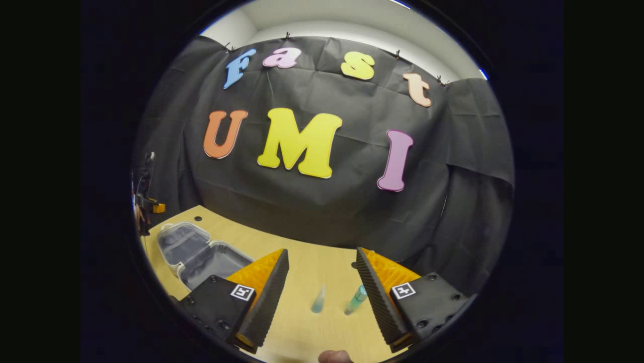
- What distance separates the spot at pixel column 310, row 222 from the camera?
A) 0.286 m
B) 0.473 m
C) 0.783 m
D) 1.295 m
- C
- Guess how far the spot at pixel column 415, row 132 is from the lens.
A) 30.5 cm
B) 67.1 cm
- B
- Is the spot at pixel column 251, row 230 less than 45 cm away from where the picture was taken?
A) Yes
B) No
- B
